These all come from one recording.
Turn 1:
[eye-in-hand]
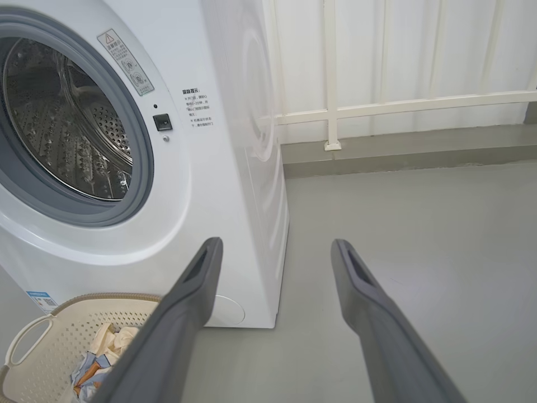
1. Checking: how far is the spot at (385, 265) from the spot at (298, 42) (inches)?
33.0 inches
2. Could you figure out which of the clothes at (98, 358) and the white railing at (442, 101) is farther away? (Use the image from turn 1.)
the white railing
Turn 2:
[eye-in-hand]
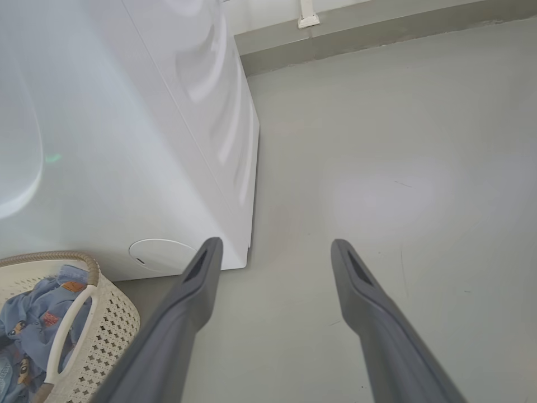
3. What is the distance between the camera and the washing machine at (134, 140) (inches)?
9.5 inches
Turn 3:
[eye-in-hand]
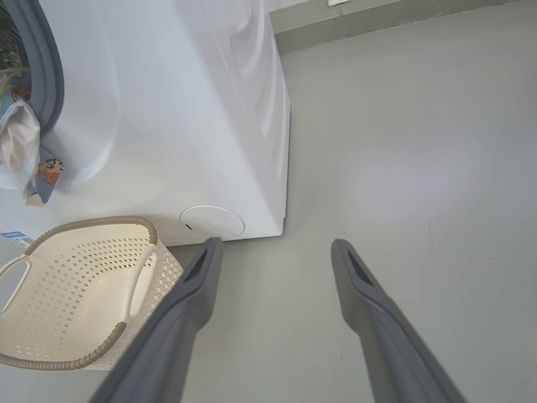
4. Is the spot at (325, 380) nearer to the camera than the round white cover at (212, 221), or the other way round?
the spot at (325, 380)
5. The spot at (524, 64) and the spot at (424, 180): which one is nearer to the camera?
the spot at (424, 180)
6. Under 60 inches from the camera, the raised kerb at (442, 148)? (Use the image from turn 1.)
yes
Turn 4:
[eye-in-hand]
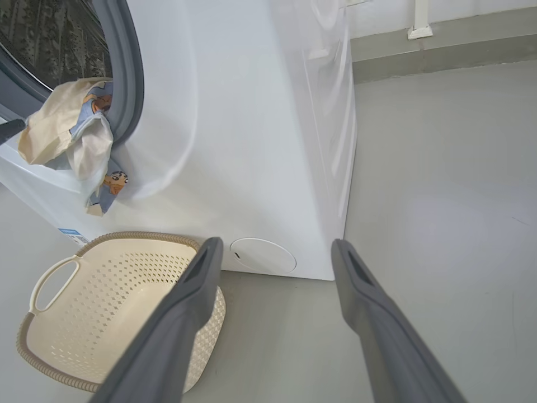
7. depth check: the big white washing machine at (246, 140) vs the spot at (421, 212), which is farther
the spot at (421, 212)
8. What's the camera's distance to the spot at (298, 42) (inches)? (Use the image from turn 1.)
40.1 inches
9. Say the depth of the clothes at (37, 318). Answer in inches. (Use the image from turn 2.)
13.2 inches
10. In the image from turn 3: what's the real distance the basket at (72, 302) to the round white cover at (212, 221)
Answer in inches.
13.0 inches
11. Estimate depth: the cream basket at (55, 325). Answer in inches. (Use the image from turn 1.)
21.0 inches
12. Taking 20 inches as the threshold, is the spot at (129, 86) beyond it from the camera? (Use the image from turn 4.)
no
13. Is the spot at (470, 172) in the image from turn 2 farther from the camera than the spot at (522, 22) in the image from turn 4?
no
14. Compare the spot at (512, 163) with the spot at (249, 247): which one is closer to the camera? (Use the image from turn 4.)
the spot at (249, 247)
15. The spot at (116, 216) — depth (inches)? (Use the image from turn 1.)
18.6 inches
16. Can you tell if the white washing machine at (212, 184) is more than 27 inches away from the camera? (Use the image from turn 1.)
no
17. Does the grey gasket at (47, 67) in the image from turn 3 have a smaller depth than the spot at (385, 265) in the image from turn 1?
yes
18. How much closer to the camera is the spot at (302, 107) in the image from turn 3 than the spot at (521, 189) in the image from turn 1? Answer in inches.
5.5 inches
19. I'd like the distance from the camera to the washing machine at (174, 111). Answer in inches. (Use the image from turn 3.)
11.0 inches
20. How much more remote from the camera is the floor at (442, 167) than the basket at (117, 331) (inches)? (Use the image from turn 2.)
4.5 inches
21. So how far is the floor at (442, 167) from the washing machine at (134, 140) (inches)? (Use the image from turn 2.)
19.0 inches
